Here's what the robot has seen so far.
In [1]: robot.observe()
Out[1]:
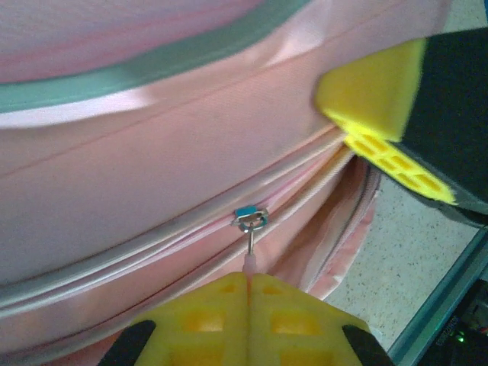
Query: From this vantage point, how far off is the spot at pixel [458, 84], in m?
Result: I'd say 0.093 m.
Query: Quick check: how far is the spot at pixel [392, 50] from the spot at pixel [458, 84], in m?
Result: Looks like 0.023 m.
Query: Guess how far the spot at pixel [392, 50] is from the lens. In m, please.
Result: Somewhere near 0.102 m.
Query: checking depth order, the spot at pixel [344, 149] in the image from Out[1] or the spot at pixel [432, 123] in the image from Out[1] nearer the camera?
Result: The spot at pixel [432, 123] in the image from Out[1] sits closer.
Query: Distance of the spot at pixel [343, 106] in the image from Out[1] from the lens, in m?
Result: Roughly 0.113 m.
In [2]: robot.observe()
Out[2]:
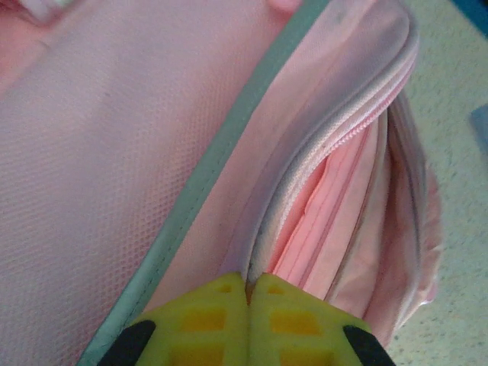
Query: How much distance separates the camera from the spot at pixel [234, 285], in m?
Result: 0.081 m from the camera.
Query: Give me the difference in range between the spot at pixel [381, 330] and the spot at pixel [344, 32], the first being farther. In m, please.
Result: Close to 0.033 m.
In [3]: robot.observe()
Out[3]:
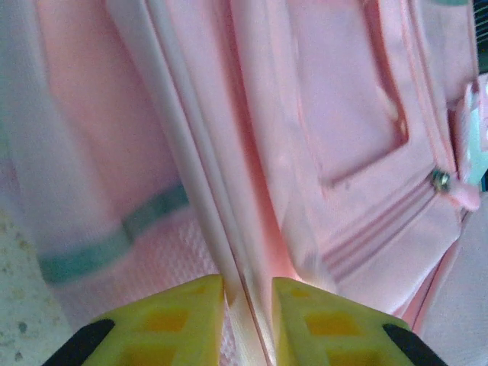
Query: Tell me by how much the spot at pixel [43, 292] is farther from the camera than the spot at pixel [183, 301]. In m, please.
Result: Something like 0.057 m.
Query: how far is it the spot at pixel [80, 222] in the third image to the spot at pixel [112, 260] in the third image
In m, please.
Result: 0.020 m
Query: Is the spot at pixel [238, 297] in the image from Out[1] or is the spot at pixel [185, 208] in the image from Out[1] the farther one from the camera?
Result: The spot at pixel [185, 208] in the image from Out[1] lies farther out.
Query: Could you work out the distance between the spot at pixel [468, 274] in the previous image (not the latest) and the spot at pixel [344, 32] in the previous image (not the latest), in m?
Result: Best guess: 0.262 m.
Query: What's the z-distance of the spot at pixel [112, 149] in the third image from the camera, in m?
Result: The depth is 0.129 m.
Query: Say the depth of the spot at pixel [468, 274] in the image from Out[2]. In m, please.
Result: I'd say 0.272 m.
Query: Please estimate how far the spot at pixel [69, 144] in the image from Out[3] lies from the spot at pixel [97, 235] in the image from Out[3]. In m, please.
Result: Around 0.038 m, point to point.
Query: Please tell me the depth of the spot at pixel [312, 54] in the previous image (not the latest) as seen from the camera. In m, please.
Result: It's about 0.134 m away.
